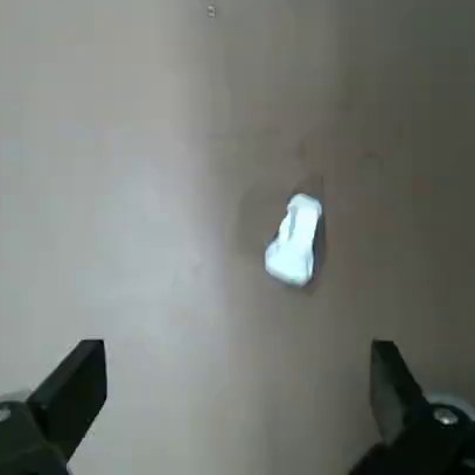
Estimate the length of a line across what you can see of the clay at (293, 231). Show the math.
Physical size ≈ 5.9 cm
Opposite edges: (287, 283), (298, 194)
Size in pixels = √((298 - 287)² + (283 - 194)²) = 90 px
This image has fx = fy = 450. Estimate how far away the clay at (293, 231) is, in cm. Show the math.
Depth = focal length · physical size / size in pixels = 450 · 5.9 / 90 = 29.5 cm
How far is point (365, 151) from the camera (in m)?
0.290
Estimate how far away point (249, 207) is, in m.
0.297
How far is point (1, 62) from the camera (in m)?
0.279
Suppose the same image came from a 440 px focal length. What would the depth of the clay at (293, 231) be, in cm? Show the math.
Depth = focal length · physical size / size in pixels = 440 · 5.9 / 90 = 28.8 cm
